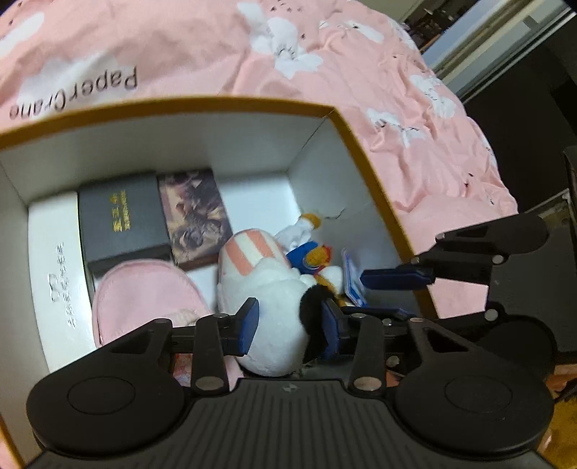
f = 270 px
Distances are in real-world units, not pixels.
Going straight from point (x=169, y=197) to point (x=482, y=102) covers 82.9 inches.
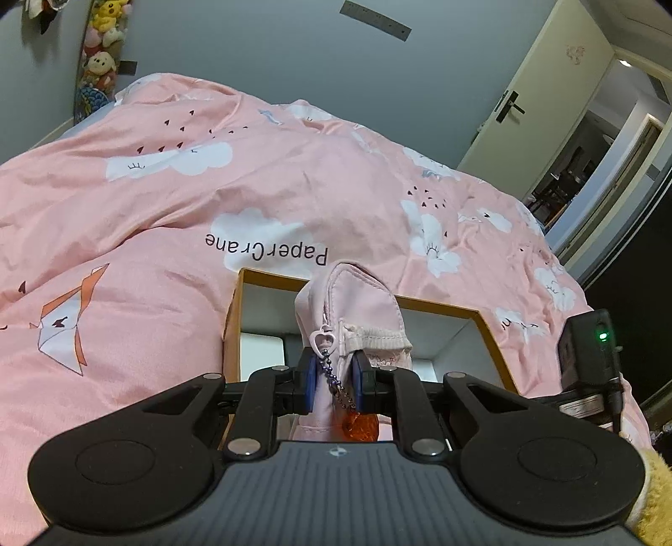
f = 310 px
Going straight from point (x=205, y=35) to point (x=287, y=329) covers 71.1 inches.
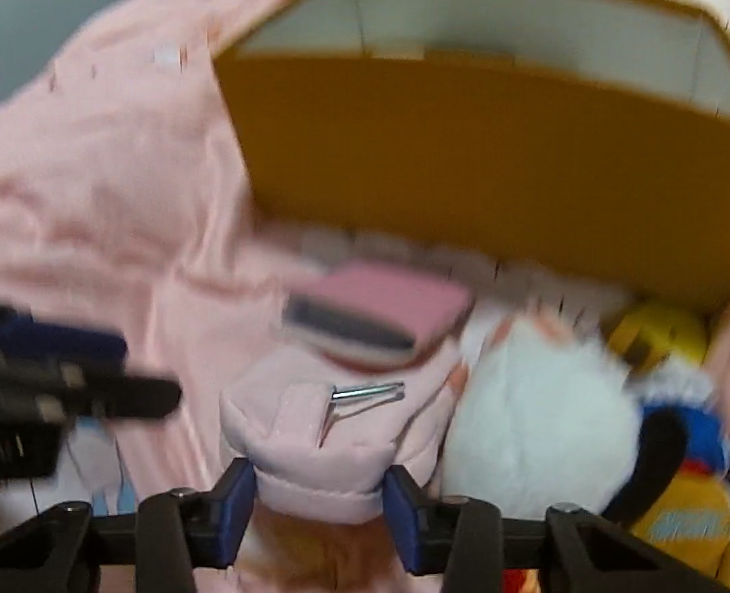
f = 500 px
Going straight from point (x=261, y=207) to point (x=250, y=438) covers 8.4 inches.
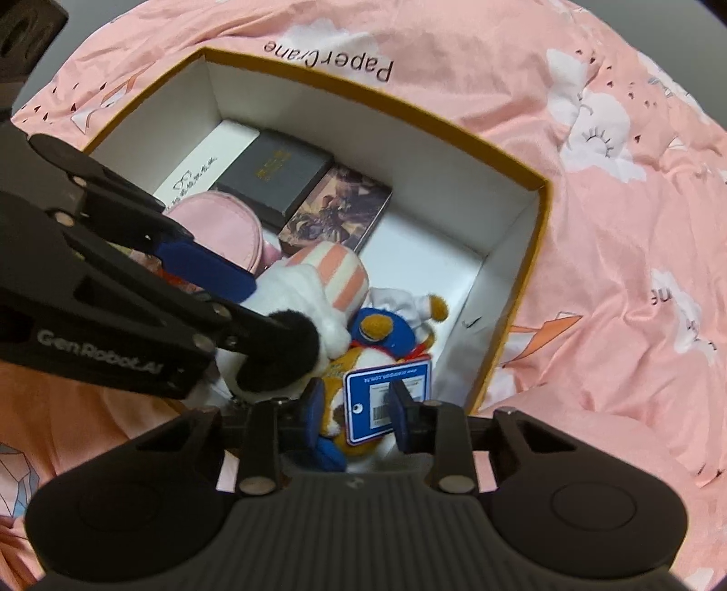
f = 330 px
Going straight from point (x=249, y=128) to point (x=474, y=46) covers 9.3 inches.
